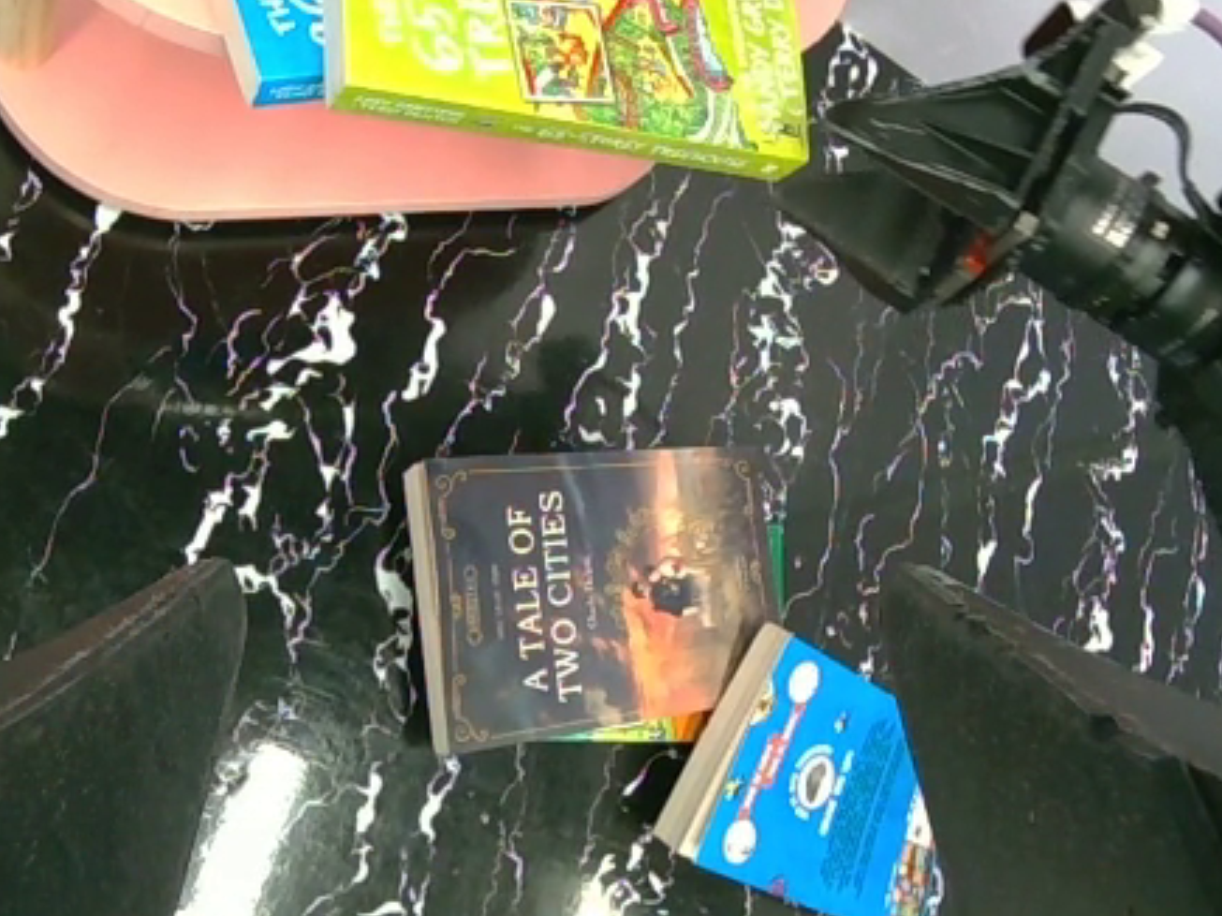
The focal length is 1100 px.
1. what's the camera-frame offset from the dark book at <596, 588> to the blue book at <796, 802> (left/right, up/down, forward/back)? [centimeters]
right by 11.1 centimetres, down by 12.2 centimetres, forward by 2.3 centimetres
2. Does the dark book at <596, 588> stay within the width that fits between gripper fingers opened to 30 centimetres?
yes
